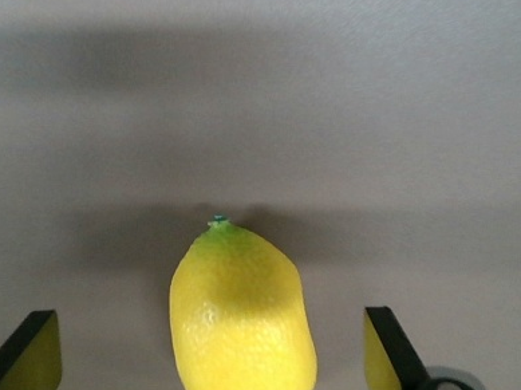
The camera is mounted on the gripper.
How far vertically does the lemon sit from the gripper's forward line, in the gripper's own frame in centimetres? Leave out the unit. Positive means up.
Answer:
-2.7
L/R offset to the lemon from the tips in centimetres? Leave out the unit. Positive means right.
Answer:
0.9
Question for the scene: gripper goes 5 centimetres ahead in its facing direction — is the lemon still beyond it? Return a boolean.
Answer:
False
